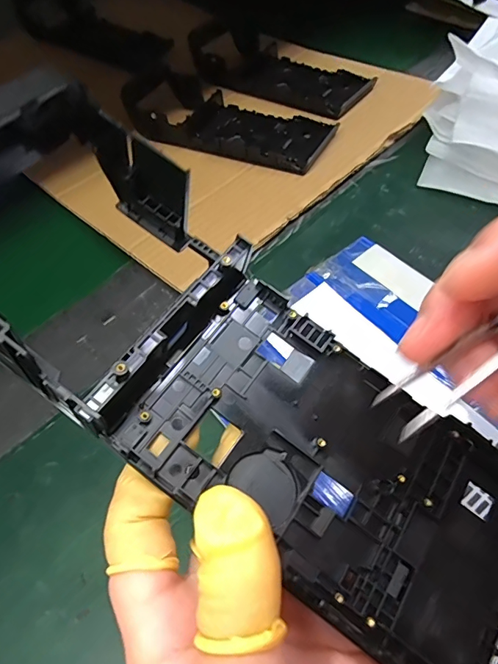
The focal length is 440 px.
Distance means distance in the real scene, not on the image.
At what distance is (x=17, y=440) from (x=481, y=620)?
27.9 centimetres

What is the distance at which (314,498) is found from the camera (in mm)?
136

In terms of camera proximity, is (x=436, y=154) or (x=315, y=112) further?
(x=315, y=112)

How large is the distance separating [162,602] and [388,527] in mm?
69

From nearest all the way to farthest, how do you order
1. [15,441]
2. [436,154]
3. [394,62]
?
[15,441] < [436,154] < [394,62]

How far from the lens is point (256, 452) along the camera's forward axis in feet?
0.458

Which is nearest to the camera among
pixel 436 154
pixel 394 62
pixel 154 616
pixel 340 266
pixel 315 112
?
pixel 154 616

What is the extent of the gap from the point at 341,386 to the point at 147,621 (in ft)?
0.292

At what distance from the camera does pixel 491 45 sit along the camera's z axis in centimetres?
43.8

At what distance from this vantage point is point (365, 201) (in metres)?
0.406

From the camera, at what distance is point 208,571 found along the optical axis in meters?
0.103

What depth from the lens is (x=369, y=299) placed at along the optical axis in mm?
336

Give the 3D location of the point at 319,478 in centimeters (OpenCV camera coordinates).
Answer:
(2.2, 4.6, 13.9)

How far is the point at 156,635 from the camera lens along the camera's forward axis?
10.9 centimetres

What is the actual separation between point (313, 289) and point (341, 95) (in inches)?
11.00

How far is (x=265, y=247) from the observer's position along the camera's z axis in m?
0.379

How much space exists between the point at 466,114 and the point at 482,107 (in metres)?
0.013

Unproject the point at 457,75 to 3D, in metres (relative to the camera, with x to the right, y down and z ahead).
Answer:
(0.204, -0.251, 0.435)

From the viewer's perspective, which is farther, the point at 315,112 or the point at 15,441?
the point at 315,112

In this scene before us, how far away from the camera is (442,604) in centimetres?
13.1

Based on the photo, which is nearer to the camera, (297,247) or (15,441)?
(15,441)

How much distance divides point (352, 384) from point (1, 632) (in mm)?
238

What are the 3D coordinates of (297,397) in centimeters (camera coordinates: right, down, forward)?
(1.6, 2.2, 14.9)
